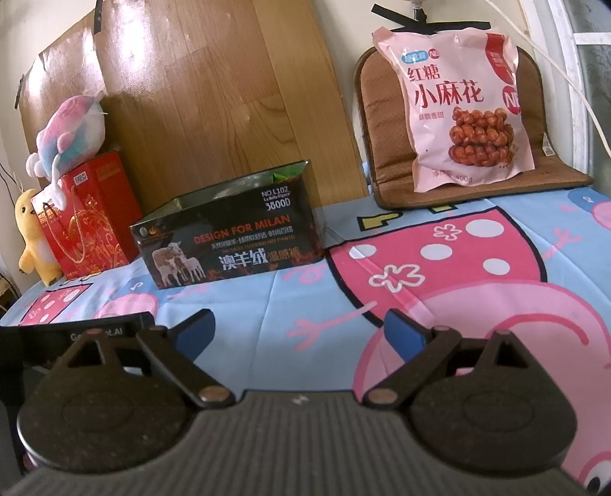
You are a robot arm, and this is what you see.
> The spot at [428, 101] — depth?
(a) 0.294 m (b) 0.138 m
a
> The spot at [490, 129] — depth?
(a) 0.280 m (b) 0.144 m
a
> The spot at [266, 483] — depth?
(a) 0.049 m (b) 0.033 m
b
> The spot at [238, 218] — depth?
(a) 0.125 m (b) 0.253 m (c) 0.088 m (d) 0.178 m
b
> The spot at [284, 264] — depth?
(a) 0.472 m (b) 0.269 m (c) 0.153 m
b
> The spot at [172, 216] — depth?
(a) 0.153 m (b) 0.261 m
b
